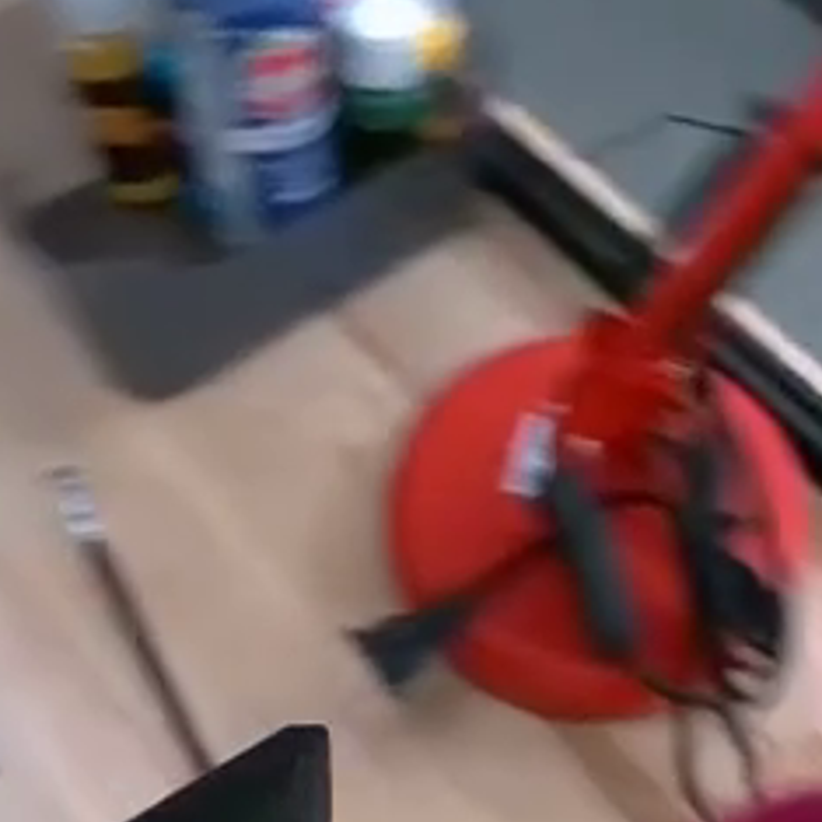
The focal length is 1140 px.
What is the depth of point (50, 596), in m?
0.39
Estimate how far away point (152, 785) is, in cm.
35.7
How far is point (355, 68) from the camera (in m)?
0.40
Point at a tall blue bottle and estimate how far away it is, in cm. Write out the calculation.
Pixel: (257, 89)
Edge pixels: (180, 92), (329, 77)
Size in pixels = √((329 - 180)² + (92 - 77)²) = 150 px
True size ≈ 5.1 cm
Depth = focal length × true size / size in pixels = 1140 × 5.1 / 150 = 38.8 cm
